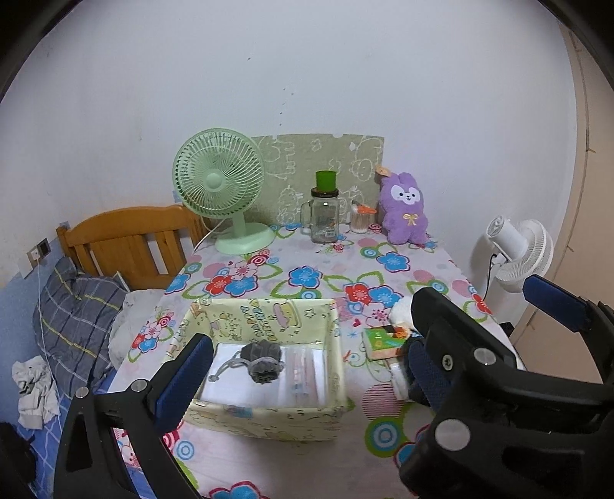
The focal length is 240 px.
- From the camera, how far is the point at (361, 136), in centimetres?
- I'd say 59.4 cm.
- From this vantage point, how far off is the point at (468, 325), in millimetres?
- About 61 mm.
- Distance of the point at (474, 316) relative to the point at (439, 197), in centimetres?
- It's about 47.2 cm.
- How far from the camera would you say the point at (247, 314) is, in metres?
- It's roughly 0.302 m from the lens.
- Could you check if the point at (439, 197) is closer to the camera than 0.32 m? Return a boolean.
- false
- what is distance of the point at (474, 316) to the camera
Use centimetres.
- Approximately 37.3 cm.
